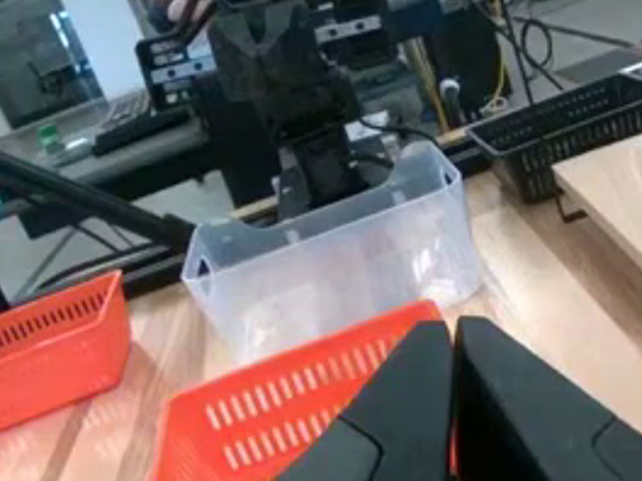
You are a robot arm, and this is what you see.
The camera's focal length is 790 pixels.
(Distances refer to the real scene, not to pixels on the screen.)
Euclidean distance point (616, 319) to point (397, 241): 0.147 metres.
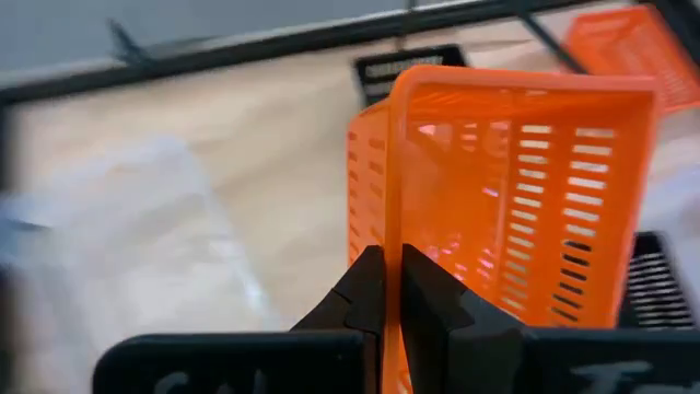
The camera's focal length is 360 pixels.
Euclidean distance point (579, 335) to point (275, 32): 0.487 metres.
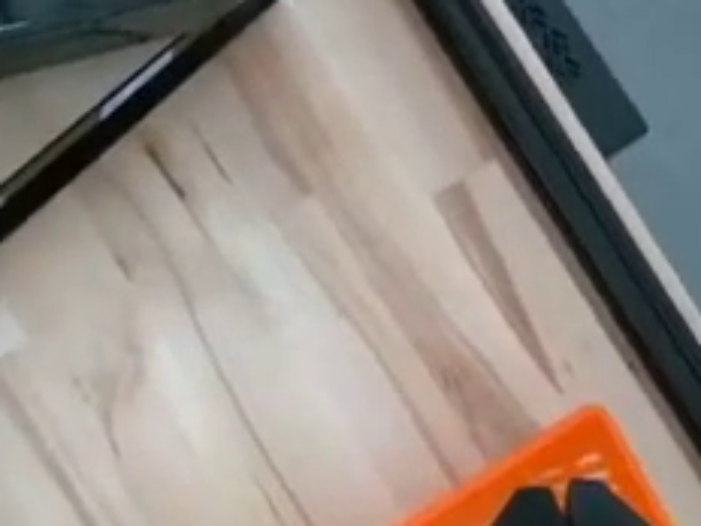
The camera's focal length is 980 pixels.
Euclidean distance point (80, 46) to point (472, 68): 0.185 metres.
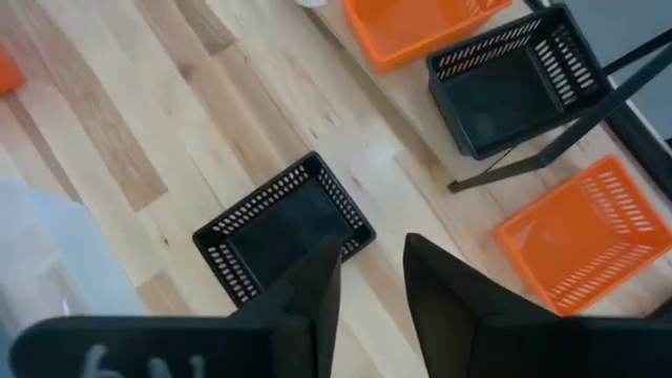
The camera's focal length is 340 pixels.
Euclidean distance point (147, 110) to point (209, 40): 0.118 metres.
